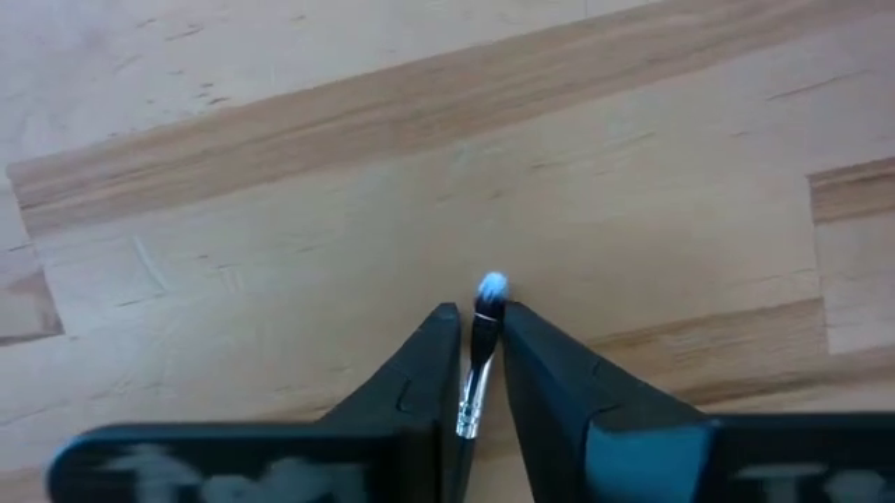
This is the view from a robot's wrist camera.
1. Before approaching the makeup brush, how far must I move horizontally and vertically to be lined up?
Right by 0.1 cm, then up by 0.8 cm.
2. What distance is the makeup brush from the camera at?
Around 10.6 cm.
